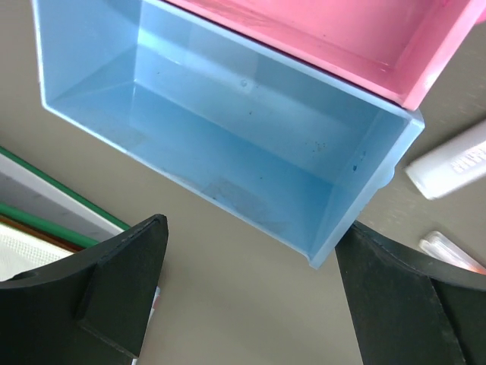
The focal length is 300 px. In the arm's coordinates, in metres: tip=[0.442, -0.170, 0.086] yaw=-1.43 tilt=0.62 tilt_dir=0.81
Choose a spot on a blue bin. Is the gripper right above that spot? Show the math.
Blue bin: at (282, 144)
Going straight down, the gripper lands at: (286, 180)
Gap right in the picture ≈ -0.001 m
Gap up in the picture ≈ 0.025 m
Picture right, in the arm's axes = (cos(yaw), sin(yaw)) = (cos(-1.43), sin(-1.43)) = (0.140, -0.990)
Picture up, in the arm's axes = (-sin(yaw), cos(yaw)) = (0.990, 0.140)
Move = gap right × picture right + gap up × picture up = -0.001 × (0.140, -0.990) + 0.025 × (0.990, 0.140) = (0.025, 0.004) m
Target = tip + move = (0.442, -0.170) + (0.025, 0.004) = (0.467, -0.166) m
Distance to move = √(0.025² + 0.004²) = 0.025 m
Lined up (within 0.02 m)? 0.025 ≥ 0.02, so no
